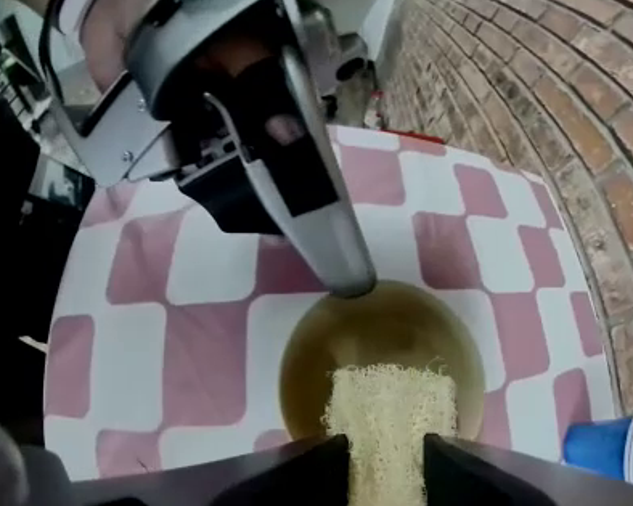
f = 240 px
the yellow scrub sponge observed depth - 3.4 inches.
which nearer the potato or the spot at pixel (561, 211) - Not in the image.
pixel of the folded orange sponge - No folded orange sponge in this image.
